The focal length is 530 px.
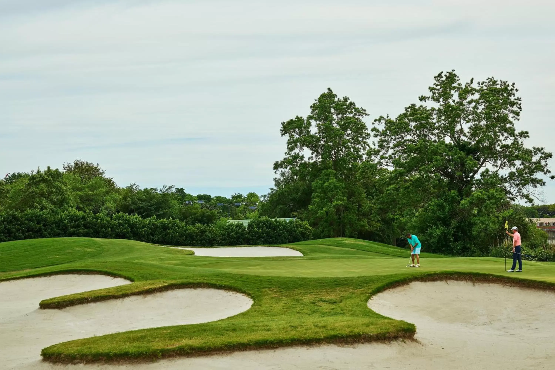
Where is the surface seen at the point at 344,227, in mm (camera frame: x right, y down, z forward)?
(7007, 4397, 55219)

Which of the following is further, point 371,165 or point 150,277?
point 371,165

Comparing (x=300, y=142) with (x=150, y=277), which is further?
(x=300, y=142)

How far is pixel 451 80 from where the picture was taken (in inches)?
1777

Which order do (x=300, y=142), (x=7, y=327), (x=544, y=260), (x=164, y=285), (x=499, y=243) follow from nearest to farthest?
(x=7, y=327), (x=164, y=285), (x=544, y=260), (x=499, y=243), (x=300, y=142)

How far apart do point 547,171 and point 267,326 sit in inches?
1478

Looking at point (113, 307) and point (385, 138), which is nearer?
point (113, 307)

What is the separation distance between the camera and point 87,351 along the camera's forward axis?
389 inches

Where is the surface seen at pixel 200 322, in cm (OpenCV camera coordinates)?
(-195, 350, 1343)

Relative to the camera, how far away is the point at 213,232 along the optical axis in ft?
135

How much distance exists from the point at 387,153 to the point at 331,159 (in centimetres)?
1034

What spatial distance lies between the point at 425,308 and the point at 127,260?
594 inches

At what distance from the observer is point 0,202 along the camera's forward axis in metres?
74.5

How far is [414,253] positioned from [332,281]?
554 cm

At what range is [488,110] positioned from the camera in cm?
4262

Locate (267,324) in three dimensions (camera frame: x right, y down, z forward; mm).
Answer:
(-224, 3093, 11727)

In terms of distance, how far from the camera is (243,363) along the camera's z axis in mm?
9453

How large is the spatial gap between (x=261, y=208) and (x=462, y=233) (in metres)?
32.5

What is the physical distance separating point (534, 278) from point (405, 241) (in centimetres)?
5211

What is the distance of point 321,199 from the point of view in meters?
53.3

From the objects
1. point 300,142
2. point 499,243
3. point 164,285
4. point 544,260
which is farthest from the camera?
point 300,142

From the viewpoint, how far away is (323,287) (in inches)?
626

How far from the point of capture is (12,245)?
2880cm
